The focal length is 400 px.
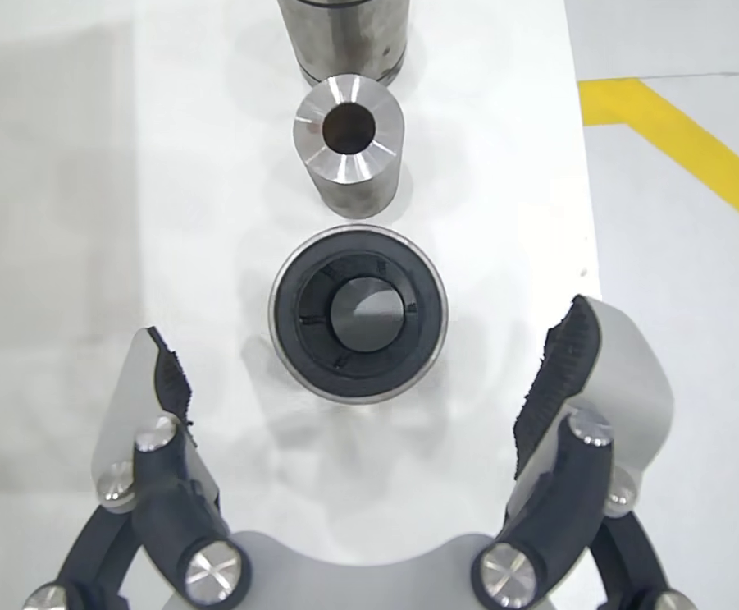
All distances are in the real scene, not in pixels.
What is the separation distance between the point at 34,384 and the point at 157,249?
0.09m

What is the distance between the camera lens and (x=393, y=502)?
0.18 m

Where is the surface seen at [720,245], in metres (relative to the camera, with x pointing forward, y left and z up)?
(0.740, -0.710, 0.120)

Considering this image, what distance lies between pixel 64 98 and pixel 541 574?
26.9 centimetres

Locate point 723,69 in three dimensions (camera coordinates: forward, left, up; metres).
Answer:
(0.762, -0.762, 0.509)

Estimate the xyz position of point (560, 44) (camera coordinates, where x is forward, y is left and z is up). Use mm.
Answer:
(175, -89, 122)

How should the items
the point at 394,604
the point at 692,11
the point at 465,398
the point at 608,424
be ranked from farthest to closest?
the point at 692,11, the point at 465,398, the point at 608,424, the point at 394,604

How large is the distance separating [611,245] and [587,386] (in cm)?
81.5

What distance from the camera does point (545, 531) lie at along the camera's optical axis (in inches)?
2.50

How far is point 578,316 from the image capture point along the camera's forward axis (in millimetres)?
94

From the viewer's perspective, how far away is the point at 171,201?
0.19 metres

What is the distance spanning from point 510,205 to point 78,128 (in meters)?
0.21

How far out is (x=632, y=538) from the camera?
0.240ft

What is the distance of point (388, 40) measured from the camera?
14.9cm

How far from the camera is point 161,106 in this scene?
18.8cm

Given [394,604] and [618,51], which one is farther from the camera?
[618,51]

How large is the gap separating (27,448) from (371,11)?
24.8cm

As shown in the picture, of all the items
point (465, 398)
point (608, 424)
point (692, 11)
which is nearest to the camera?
point (608, 424)

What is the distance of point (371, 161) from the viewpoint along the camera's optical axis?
13.1 cm

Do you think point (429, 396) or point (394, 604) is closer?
point (394, 604)

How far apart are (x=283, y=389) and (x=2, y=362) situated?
144mm

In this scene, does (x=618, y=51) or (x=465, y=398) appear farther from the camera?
(x=618, y=51)

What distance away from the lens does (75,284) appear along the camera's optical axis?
0.19 meters
